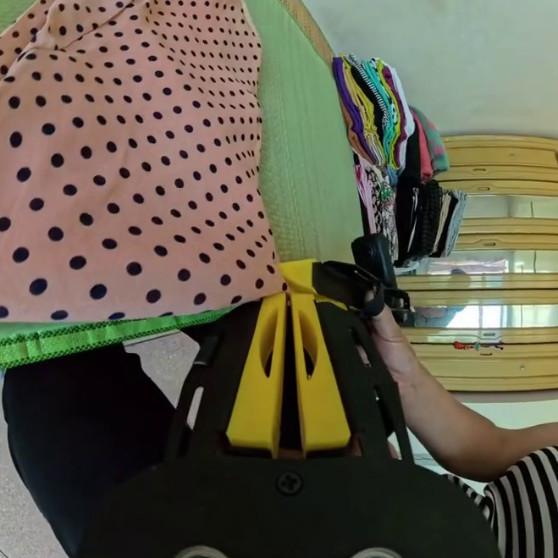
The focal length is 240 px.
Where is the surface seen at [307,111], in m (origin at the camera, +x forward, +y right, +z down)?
(0.526, 0.069, -0.430)

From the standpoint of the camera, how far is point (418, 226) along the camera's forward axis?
1369 millimetres

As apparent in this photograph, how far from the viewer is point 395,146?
0.92m

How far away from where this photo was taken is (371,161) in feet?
3.57

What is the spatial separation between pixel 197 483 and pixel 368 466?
0.139 ft

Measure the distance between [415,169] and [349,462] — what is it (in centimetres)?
179.0

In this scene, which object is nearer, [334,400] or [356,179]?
[334,400]

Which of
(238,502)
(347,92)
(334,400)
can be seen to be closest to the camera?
(238,502)

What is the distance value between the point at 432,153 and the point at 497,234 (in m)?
0.88

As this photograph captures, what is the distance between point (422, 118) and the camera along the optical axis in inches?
49.14

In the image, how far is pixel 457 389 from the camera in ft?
5.43

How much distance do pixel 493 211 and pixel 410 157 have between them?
89.1 cm

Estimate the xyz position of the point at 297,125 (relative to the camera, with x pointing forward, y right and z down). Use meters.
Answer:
(0.465, 0.038, -0.337)

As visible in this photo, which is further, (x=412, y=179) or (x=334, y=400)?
(x=412, y=179)

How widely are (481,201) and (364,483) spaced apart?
2268 mm

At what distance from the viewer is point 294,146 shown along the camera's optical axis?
43.8cm

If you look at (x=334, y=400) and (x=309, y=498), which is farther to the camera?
(x=334, y=400)

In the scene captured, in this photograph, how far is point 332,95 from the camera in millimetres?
774

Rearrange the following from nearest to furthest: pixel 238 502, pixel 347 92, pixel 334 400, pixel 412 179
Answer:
pixel 238 502, pixel 334 400, pixel 347 92, pixel 412 179

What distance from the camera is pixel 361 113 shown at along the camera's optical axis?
0.83 metres

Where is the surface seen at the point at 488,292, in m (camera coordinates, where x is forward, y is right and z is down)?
(1.493, 1.712, 0.070)

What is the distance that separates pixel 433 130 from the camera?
124.9cm

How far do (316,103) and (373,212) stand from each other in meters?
0.52
